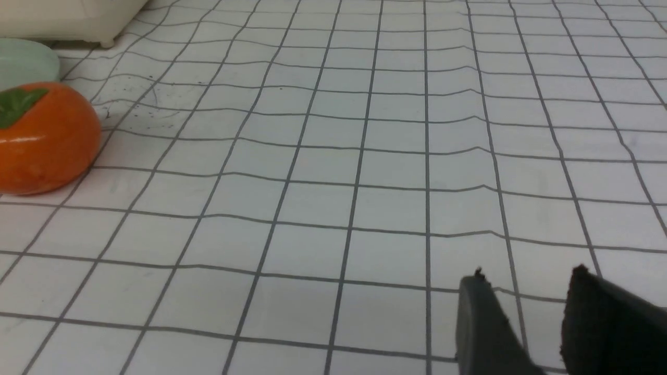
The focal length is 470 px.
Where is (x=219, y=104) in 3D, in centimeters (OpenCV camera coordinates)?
(-10.4, -7.7, 39.8)

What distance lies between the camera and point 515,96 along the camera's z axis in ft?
1.292

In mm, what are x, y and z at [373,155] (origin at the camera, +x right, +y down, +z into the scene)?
(22, -29, 343)

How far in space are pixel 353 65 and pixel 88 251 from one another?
273 mm

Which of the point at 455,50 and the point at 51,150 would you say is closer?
the point at 51,150

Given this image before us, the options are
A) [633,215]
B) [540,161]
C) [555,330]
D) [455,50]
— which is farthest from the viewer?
[455,50]

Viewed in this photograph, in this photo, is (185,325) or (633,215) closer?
(185,325)

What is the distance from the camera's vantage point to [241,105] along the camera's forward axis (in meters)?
0.396

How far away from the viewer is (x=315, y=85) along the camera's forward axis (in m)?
0.418

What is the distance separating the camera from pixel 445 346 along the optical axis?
234mm

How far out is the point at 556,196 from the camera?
308mm

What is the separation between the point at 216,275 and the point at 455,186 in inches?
6.41

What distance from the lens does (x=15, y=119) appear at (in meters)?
0.288

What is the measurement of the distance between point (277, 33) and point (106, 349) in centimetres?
36.3

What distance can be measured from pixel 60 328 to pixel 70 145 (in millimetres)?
120

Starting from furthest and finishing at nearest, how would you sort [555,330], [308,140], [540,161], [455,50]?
[455,50]
[308,140]
[540,161]
[555,330]

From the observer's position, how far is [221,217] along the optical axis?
302 mm

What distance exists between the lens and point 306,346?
0.236 meters

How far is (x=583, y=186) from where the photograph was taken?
31.3 centimetres

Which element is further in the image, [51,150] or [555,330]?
[51,150]

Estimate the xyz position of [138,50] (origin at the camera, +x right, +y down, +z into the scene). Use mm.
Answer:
(-203, -144, 471)

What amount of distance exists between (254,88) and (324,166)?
127 millimetres

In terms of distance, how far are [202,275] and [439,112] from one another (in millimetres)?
223
